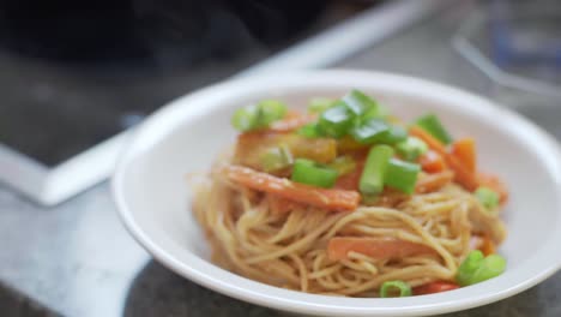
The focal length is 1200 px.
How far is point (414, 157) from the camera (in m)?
0.569
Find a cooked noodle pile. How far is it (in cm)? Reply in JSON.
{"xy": [311, 229], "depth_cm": 55.2}
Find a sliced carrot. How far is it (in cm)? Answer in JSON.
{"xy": [294, 190], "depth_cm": 54.5}
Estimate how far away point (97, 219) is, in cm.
60.8
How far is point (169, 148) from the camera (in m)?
0.607
